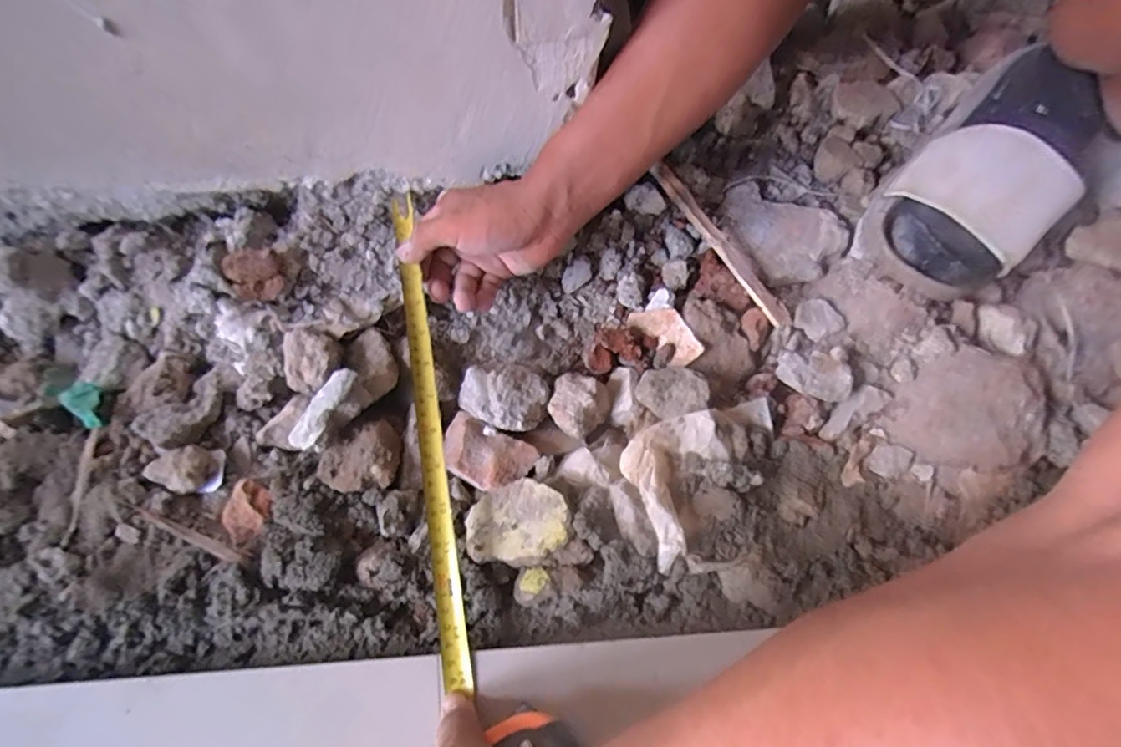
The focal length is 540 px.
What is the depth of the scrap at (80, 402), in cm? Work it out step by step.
Endpoints: (85, 381), (85, 429)
True size ≈ 3.6 cm
Apparent size = 429 − 381 = 48 px
Distance from the camera = focal length × true size ÷ apparent size = 540 × 3.6 ÷ 48 = 40.5 cm
